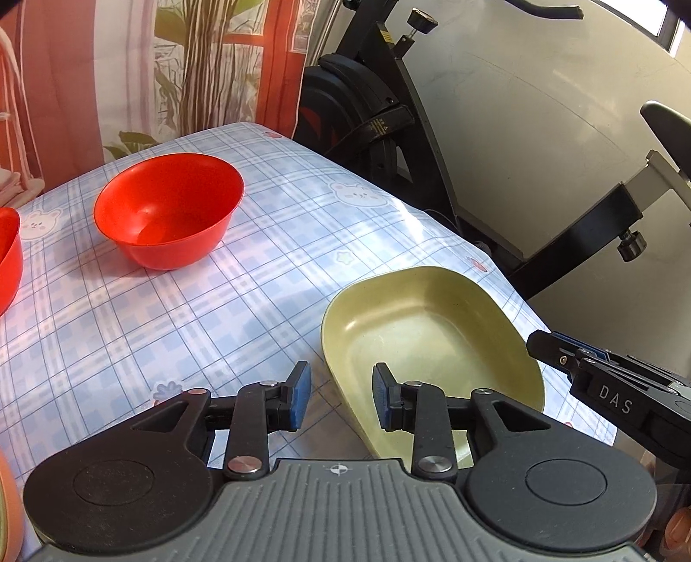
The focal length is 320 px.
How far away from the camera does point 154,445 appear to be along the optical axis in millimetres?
59

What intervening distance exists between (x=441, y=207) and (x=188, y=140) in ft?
1.40

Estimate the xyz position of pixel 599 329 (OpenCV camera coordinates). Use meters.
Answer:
(0.607, 0.089, 0.570)

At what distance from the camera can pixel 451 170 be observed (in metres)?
0.77

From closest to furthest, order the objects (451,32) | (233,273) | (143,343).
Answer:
(143,343) < (233,273) < (451,32)

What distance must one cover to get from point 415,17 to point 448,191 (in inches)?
12.73

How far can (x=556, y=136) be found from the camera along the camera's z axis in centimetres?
52.7

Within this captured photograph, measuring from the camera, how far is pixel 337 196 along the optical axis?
30.1cm

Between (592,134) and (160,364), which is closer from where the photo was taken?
(160,364)

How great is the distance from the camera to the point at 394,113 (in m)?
0.51

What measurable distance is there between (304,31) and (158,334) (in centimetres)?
53.6

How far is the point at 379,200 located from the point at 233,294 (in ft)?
0.61

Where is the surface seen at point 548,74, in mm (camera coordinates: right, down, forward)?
(449, -465, 464)

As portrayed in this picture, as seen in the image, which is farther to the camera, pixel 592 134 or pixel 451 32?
pixel 451 32

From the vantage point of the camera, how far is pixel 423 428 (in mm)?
72

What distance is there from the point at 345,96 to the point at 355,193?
1.253ft

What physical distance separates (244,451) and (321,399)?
113 millimetres

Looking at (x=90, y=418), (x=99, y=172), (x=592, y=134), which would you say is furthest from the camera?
(x=592, y=134)

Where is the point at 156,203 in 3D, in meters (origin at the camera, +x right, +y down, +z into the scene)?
(-0.146, -0.070, 0.225)

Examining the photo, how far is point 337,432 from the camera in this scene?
162 millimetres

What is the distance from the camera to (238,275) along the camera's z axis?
0.21 metres

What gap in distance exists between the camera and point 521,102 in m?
0.55

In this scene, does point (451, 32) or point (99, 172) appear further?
point (451, 32)
